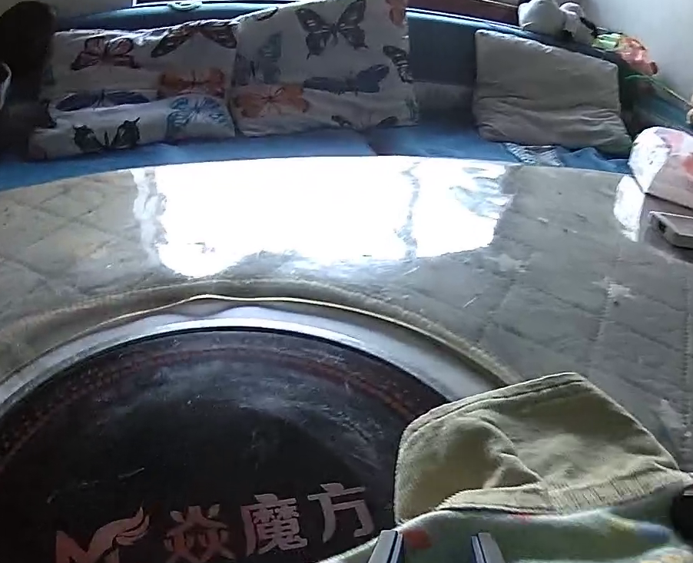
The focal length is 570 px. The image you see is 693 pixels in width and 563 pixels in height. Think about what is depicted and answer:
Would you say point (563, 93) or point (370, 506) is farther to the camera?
point (563, 93)

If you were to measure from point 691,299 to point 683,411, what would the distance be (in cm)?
13.7

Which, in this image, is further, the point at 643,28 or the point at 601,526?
the point at 643,28

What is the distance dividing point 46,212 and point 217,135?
48.57 inches

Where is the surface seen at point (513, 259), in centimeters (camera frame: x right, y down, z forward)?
(10.4, -1.5, 35.1)

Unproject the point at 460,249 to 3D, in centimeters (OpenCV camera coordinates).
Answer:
(7.1, -2.1, 35.5)

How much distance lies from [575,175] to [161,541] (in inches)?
19.66

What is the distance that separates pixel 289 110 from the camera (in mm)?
1649

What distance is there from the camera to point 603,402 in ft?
0.69

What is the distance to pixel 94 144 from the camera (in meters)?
1.42

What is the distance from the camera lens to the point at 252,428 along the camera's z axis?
21.7 cm

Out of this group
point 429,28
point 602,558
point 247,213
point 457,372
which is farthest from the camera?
point 429,28

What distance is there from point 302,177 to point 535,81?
1.71 m

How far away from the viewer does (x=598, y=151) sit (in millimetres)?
1793

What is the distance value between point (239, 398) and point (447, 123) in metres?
1.81

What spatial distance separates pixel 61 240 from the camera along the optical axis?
337 mm

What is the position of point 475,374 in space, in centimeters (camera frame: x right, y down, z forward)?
(5.8, 4.2, 25.2)

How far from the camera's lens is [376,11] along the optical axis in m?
1.70

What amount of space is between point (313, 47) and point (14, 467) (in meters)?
1.69

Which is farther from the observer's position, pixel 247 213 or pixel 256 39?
pixel 256 39

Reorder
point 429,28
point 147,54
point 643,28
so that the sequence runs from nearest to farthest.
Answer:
point 147,54
point 429,28
point 643,28

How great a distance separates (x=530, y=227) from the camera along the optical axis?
0.40 metres

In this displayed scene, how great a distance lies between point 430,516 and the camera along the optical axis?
0.15 metres
